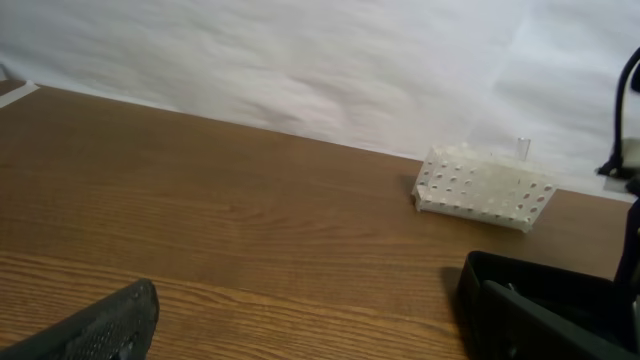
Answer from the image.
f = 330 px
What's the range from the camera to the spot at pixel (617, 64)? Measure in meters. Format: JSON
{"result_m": 0.544}
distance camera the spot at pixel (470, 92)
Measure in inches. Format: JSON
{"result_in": 22.8}
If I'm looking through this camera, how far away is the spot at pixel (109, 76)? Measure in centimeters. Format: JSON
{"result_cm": 60.1}
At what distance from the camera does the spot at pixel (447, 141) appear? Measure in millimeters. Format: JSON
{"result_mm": 629}
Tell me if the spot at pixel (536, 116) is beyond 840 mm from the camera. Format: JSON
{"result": false}
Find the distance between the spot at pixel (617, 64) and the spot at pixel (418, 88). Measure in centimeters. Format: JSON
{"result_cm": 32.8}
